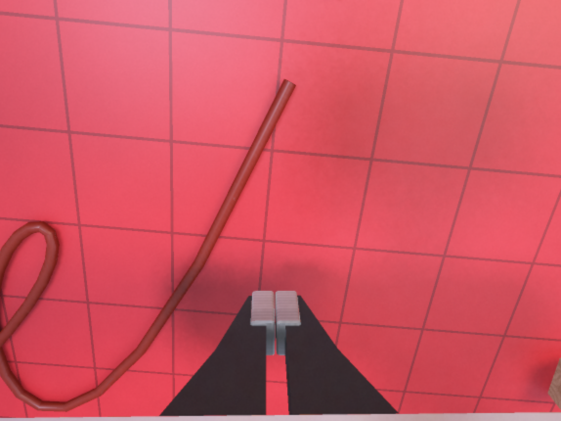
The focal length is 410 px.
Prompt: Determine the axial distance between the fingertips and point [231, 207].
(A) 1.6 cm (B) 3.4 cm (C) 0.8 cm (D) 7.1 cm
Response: (B) 3.4 cm

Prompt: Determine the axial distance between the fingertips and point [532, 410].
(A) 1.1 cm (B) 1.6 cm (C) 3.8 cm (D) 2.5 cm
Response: (C) 3.8 cm

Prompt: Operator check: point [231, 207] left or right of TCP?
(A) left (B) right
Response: (A) left

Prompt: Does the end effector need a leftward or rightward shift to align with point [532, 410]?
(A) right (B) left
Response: (A) right

